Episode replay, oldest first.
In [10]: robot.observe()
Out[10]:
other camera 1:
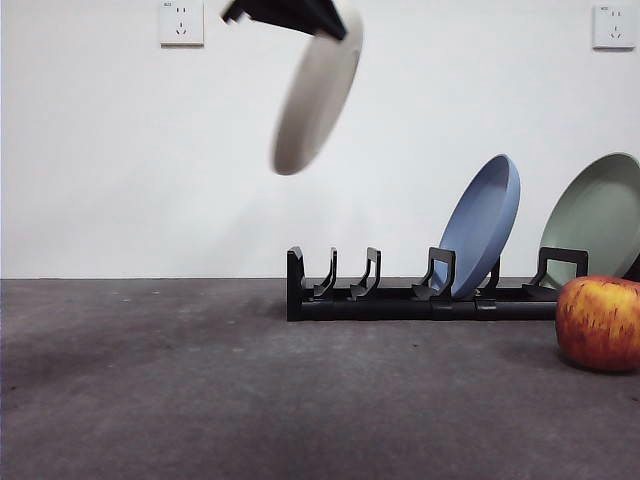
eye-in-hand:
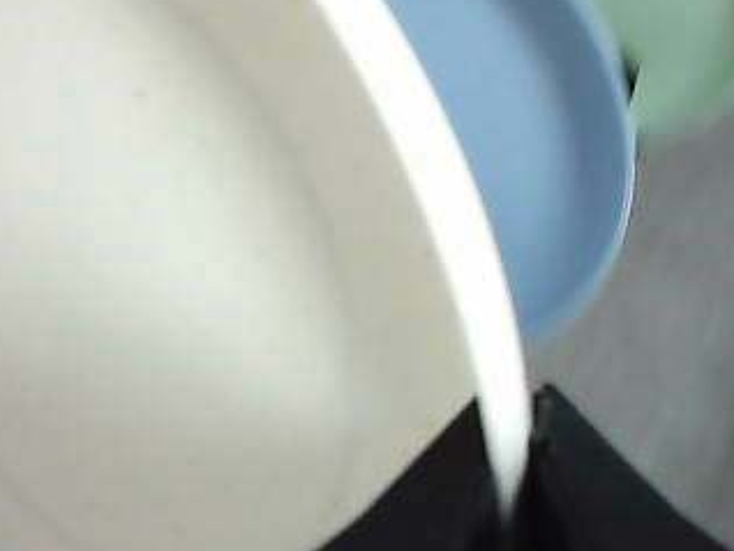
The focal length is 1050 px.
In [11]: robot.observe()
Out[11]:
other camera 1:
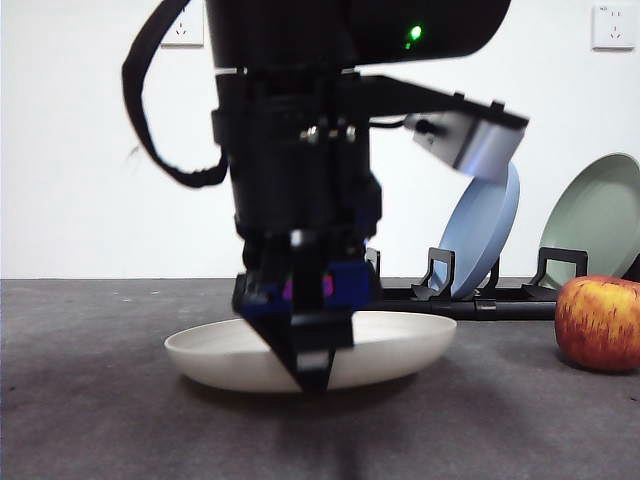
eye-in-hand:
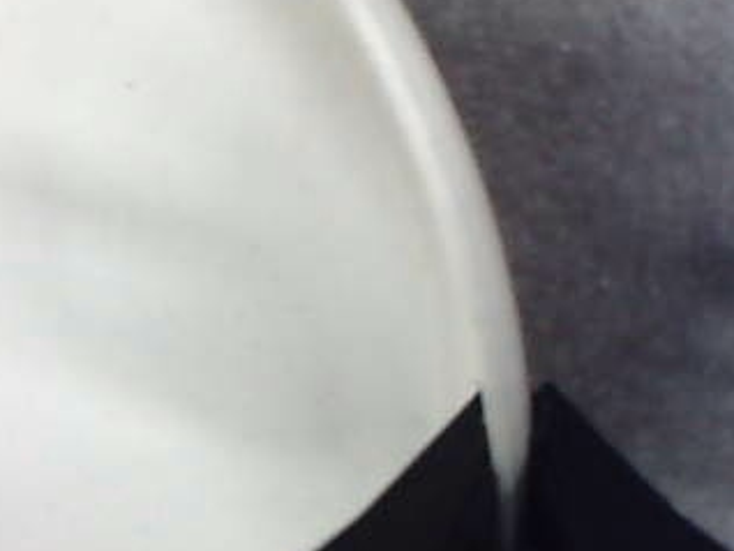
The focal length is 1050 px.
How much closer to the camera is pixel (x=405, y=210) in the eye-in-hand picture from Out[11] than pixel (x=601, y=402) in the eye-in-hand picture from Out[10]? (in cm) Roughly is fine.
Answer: 32 cm
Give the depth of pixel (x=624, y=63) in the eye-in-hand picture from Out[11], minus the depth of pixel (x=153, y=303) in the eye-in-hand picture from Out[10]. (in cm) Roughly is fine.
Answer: -3 cm
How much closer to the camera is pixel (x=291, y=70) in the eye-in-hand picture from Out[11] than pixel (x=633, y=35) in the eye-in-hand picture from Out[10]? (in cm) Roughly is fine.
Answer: 34 cm
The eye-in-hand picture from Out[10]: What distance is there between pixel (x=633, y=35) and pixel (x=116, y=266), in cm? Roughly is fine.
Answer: about 37 cm
